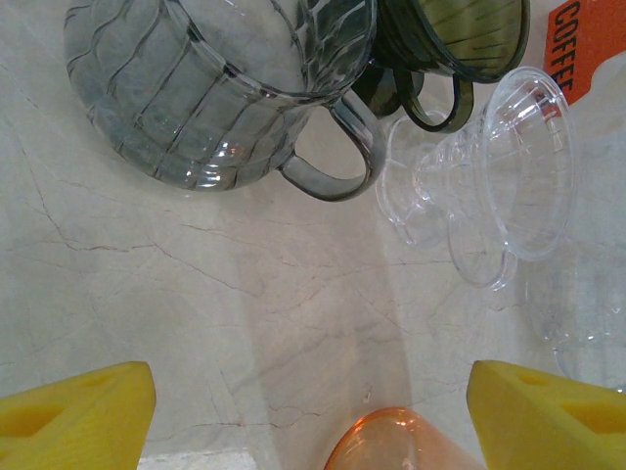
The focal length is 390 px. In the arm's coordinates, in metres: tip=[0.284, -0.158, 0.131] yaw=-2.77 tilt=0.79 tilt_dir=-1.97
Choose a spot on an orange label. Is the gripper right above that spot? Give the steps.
Orange label: at (585, 28)
Where the gripper would land: (176, 326)
Error right in the image ~ 0.345 m
Error up in the image ~ 0.242 m
Image right, in the arm's axes = (cos(yaw), sin(yaw)) = (cos(-2.77), sin(-2.77)) = (-0.932, -0.363)
Image up, in the arm's axes = (-sin(yaw), cos(yaw)) = (0.363, -0.932)
Move = error right * image right + error up * image up = 0.345 * (-0.932, -0.363) + 0.242 * (0.363, -0.932) = (-0.234, -0.351) m
Target = tip + move = (0.284, -0.158) + (-0.234, -0.351) = (0.050, -0.509) m
Distance to move = sqrt((-0.234)**2 + (-0.351)**2) = 0.422 m
Lined up (within 0.02 m)? 0.422 >= 0.02, so no
